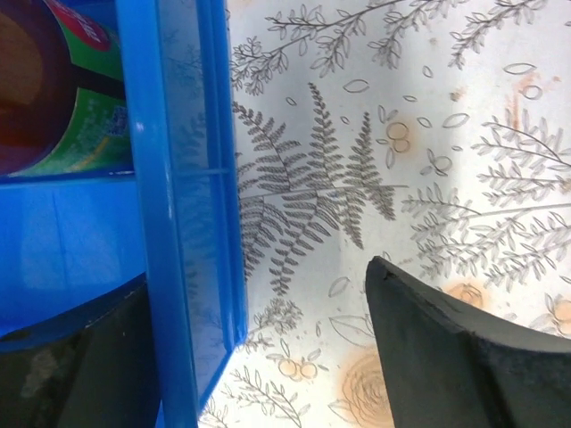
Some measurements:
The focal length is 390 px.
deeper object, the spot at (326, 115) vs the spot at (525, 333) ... spot at (326, 115)
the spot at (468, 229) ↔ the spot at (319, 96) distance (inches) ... 3.5
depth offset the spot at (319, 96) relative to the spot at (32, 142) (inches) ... 3.2
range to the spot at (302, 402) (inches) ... 7.6
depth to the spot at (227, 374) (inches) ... 7.7
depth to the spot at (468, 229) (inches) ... 6.8
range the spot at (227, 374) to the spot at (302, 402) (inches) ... 1.6
